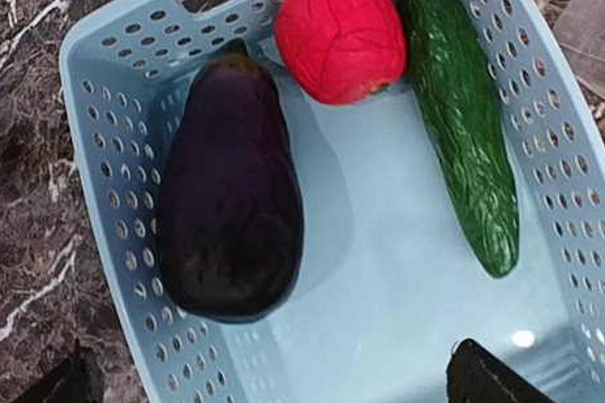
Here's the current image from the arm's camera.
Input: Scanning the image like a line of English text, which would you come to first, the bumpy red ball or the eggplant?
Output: the eggplant
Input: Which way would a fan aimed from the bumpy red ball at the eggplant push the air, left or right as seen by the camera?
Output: left
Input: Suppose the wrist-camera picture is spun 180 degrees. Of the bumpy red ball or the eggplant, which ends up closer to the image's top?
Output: the eggplant
